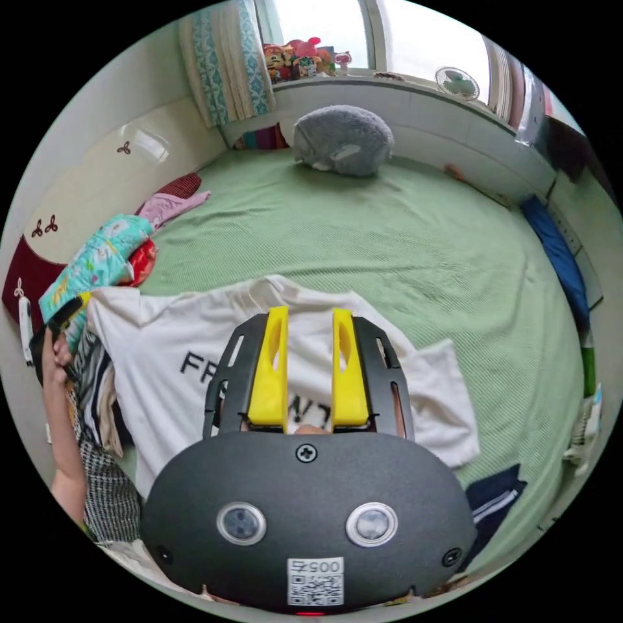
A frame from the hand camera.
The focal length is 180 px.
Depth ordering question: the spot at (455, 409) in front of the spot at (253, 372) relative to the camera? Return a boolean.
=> false
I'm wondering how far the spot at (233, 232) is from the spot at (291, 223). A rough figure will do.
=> 18 cm
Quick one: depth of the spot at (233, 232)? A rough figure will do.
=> 48 cm
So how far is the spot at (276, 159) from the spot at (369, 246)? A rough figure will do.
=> 84 cm
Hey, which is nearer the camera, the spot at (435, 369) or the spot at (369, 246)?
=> the spot at (435, 369)
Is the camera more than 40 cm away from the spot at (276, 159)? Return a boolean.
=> true
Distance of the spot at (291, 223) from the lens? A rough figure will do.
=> 47 cm
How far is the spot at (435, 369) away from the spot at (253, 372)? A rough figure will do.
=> 28 cm
